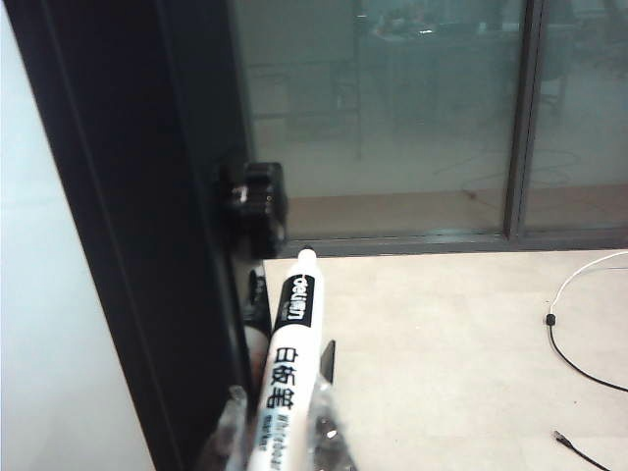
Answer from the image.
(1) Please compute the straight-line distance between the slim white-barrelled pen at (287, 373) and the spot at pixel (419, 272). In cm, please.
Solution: I get 168.8cm.
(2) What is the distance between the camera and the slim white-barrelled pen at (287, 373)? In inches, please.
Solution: Roughly 4.4in from the viewpoint.
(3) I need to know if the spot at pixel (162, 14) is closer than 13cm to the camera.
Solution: Yes
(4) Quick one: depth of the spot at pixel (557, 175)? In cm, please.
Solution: I'd say 167.7cm.
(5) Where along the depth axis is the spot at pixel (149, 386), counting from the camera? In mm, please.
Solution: I'd say 106mm.
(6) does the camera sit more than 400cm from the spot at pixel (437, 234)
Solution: No
